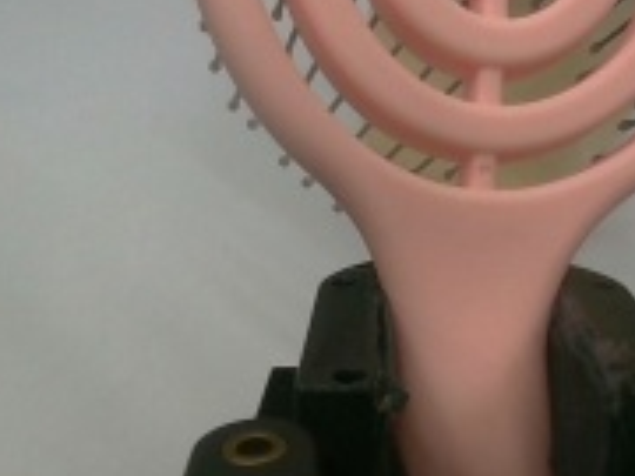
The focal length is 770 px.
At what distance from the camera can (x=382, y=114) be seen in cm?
8.7

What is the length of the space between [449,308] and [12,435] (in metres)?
0.165

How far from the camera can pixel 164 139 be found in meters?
0.305

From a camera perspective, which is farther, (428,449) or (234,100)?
(234,100)

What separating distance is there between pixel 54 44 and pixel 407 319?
299mm

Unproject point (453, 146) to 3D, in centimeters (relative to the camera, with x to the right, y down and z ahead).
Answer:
(1.6, -1.0, 8.8)

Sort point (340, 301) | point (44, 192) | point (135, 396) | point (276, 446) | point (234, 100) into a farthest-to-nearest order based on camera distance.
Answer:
point (234, 100)
point (44, 192)
point (135, 396)
point (340, 301)
point (276, 446)

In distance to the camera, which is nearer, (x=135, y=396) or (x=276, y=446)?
(x=276, y=446)

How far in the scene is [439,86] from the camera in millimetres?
92

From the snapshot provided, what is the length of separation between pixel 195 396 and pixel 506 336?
15.1cm

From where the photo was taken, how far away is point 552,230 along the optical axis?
0.292 ft

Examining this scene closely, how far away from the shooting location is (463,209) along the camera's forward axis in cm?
8.8

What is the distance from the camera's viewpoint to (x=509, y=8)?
0.091 m

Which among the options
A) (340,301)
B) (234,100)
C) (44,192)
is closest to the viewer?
(340,301)

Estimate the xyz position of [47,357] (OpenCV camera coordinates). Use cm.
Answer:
(-7.9, 3.6, 23.2)

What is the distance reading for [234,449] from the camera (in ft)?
0.236

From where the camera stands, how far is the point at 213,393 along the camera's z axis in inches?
8.86

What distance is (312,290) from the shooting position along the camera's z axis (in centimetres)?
25.4

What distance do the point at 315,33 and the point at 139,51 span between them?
0.910 feet

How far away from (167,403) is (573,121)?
16.5 centimetres

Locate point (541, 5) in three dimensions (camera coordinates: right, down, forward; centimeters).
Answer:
(2.7, -2.8, 9.1)

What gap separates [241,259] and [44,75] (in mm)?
131

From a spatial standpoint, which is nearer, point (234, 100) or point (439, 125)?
point (439, 125)
